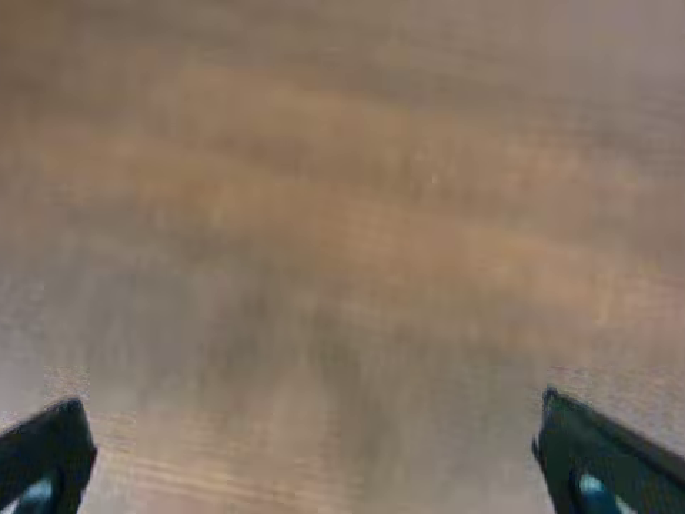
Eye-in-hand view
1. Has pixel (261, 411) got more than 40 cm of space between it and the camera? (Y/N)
N
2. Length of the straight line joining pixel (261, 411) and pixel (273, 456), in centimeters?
Around 1.5 cm.
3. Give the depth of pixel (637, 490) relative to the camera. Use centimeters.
It's roughly 6.9 cm from the lens.
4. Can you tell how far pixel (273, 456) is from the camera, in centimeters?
It's 15.7 cm away.
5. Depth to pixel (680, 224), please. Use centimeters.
It's about 20.9 cm away.
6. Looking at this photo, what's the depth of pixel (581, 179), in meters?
It's roughly 0.211 m from the lens.
